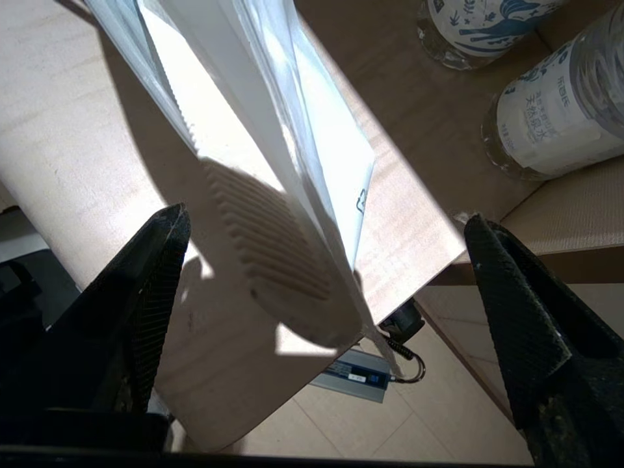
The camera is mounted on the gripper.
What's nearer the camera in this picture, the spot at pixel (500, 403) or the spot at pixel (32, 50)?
the spot at pixel (32, 50)
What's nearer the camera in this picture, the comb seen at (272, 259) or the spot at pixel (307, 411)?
the comb seen at (272, 259)
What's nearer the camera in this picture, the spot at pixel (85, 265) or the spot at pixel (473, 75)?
the spot at pixel (85, 265)
